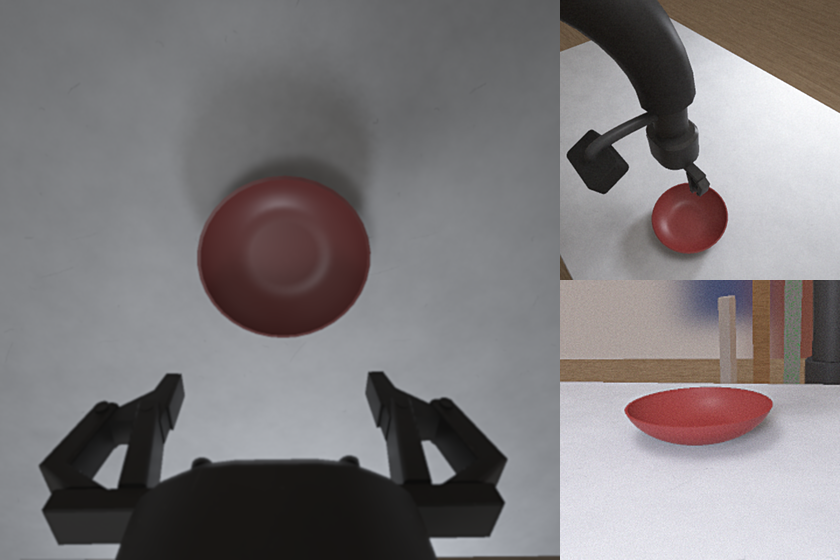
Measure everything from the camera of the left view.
Q: Is pixel [129, 337] or pixel [75, 61] the nearer one?
A: pixel [75, 61]
Q: Is pixel [256, 368] or the bowl at pixel [283, 256] the nearer one?
A: bowl at pixel [283, 256]
Q: Is pixel [278, 406] or pixel [101, 159] the nearer one?
A: pixel [101, 159]
Q: Need depth of pixel [219, 150] from the camera. Report lengths in centimetres. Just the number.
A: 29.2
Q: Camera-to-pixel [418, 86] range? Report lengths in centimetres. Just the number.
A: 27.2
Q: What is the Euclidean distance between pixel [219, 150] and the bowl at pixel [283, 256]? Report lengths in centimetres. Just the number.
A: 11.4
